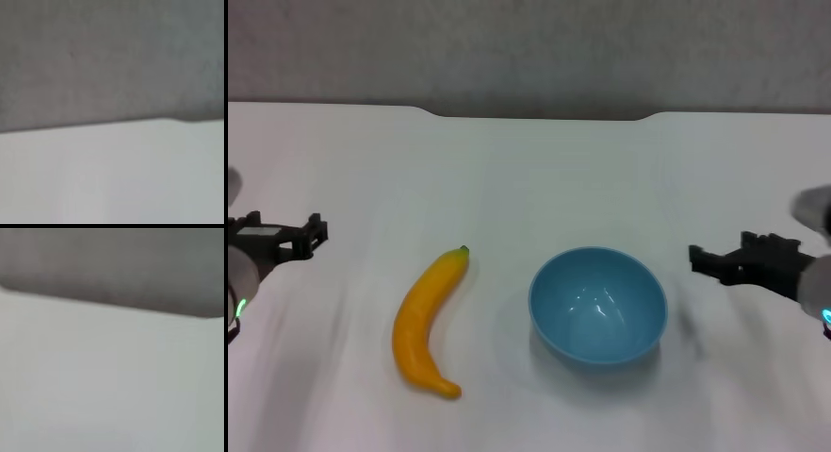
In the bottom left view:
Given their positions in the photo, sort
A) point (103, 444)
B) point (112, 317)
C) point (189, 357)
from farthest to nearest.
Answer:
point (112, 317) → point (189, 357) → point (103, 444)

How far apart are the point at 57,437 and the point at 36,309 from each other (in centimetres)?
26.3

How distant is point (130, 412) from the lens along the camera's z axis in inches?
14.40

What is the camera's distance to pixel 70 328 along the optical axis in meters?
0.510

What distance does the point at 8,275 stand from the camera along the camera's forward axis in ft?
2.041

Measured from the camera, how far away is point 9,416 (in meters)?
0.372

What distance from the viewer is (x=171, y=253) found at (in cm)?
50.1

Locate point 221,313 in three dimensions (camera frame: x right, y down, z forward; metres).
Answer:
(0.156, -0.038, 0.530)

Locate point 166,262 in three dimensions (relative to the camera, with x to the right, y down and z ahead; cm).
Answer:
(7.4, -10.6, 51.1)

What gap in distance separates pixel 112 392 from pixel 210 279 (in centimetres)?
22.3

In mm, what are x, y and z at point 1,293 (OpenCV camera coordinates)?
(-179, -76, 616)

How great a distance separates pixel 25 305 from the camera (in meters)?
0.575

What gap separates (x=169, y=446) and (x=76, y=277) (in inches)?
12.92

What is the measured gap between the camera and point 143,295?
1.810 feet

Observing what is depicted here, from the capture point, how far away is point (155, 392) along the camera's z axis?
390mm

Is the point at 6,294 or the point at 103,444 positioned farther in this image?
the point at 6,294

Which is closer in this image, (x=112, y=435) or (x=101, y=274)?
(x=112, y=435)

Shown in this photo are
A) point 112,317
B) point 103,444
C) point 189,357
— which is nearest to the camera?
point 103,444

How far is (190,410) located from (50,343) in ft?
0.672

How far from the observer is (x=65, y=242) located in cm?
54.2

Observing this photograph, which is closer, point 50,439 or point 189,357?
point 50,439

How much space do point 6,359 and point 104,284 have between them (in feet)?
0.628

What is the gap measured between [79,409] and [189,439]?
111 mm
